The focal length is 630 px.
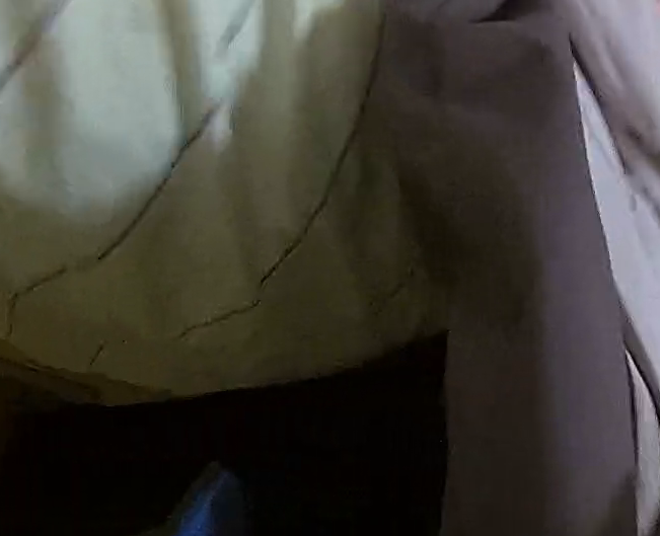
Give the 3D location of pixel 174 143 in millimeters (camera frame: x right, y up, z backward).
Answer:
(-42, 32, -160)

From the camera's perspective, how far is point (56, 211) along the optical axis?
15.1 cm

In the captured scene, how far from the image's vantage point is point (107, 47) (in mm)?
139

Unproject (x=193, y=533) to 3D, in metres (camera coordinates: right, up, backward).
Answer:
(-0.024, -0.043, -0.097)

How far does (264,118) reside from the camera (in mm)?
174

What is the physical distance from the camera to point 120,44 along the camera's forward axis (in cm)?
14.1

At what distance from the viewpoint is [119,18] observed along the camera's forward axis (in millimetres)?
139

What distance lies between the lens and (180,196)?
0.547 feet

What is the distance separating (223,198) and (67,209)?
44mm

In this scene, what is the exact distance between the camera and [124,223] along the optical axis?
0.162m

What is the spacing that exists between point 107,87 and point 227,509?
0.327ft

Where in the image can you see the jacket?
(545, 398)

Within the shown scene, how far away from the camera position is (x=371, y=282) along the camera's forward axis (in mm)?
214
